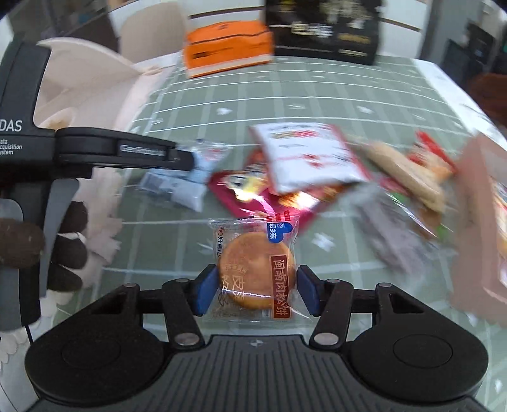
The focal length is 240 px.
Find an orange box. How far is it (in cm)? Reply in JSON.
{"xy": [217, 48], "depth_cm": 32.5}
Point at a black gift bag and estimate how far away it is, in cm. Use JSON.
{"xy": [331, 29], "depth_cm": 33.3}
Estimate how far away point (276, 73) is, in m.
0.35
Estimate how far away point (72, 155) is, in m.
0.10
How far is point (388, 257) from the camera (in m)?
0.18
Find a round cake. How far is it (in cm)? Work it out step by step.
Pixel: (245, 260)
Edges: (228, 295), (284, 244)
Size in pixels = √((284 - 228)² + (295 - 244)²) = 76 px
Actual size ≈ 4.1 cm
Depth = focal length × actual size / size in pixels = 240 × 4.1 / 76 = 12.9 cm
